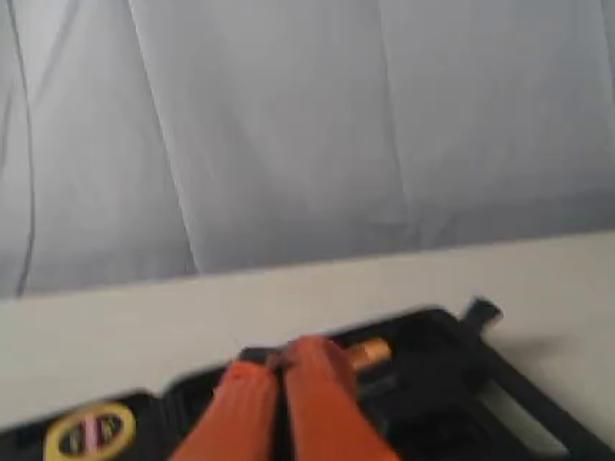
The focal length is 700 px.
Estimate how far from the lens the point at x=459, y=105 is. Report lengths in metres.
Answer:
0.671 m
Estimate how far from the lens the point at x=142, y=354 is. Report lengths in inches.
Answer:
23.0 in
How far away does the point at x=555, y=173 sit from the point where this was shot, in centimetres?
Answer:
69.1 cm
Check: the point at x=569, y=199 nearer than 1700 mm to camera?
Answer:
yes
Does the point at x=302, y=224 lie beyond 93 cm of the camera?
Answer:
no
